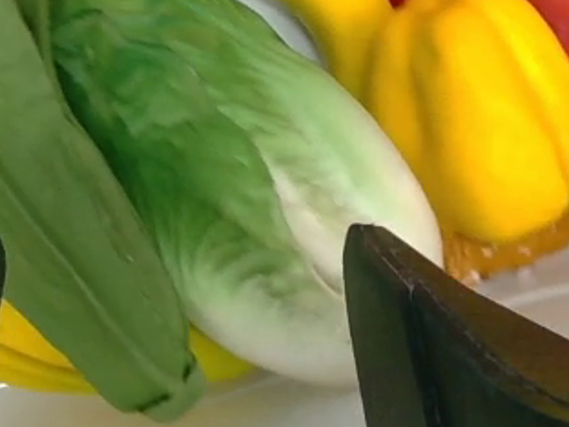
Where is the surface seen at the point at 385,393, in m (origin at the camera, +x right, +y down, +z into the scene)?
(0.015, 0.026, 0.122)

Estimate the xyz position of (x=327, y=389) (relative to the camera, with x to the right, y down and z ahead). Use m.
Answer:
(0.013, 0.057, 0.269)

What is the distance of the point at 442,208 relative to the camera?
29.5cm

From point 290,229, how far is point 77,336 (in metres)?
0.071

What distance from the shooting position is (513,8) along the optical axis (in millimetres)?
277

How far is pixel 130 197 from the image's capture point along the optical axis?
9.15 inches

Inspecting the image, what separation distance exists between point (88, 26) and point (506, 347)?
175 mm

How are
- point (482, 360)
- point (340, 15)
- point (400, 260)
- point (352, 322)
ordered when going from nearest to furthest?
1. point (482, 360)
2. point (400, 260)
3. point (352, 322)
4. point (340, 15)

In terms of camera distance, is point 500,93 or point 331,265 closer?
point 331,265

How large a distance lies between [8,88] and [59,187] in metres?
0.030

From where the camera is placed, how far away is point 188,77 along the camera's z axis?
0.207m

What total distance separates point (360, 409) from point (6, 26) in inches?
6.19

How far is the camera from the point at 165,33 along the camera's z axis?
248 mm

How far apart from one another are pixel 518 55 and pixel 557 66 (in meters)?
0.018

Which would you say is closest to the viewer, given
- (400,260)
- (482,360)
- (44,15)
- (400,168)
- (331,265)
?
(482,360)

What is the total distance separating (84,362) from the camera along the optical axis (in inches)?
8.69

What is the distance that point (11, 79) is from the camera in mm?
208

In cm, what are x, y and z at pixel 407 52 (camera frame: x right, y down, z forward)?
(4.3, -5.7, 27.8)

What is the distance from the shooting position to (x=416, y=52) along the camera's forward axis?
27.6 centimetres

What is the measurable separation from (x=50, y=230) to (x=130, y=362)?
0.141 feet

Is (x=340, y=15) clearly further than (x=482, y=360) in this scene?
Yes

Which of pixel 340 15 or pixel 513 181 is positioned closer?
pixel 513 181

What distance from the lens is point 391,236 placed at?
13.8 centimetres
